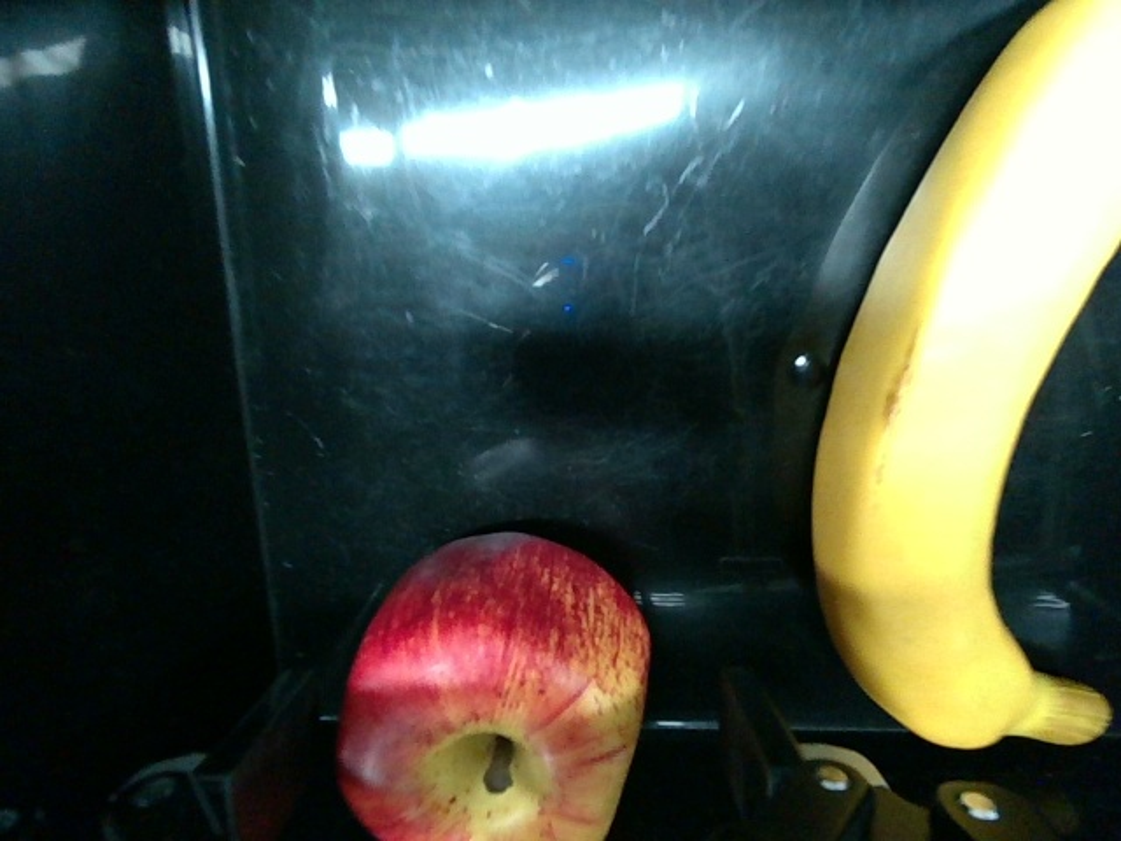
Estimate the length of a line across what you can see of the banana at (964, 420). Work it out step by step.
Physical span ≈ 15.5 cm
Edges: (957, 747), (972, 95)
Apparent span = √((972 - 957)² + (747 - 95)²) = 652 px
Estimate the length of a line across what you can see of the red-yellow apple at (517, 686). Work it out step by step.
Physical span ≈ 6.3 cm
Edges: (347, 686), (647, 686)
Apparent span = 647 - 347 = 300 px
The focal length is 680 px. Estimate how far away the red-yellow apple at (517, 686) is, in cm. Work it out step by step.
Depth = focal length · physical span / apparent span = 680 · 6.3 / 300 = 14.3 cm
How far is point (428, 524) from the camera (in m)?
0.191
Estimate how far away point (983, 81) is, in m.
0.144
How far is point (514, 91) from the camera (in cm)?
15.9
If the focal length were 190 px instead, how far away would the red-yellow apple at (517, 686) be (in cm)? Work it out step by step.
Depth = focal length · physical span / apparent span = 190 · 6.3 / 300 = 4.0 cm
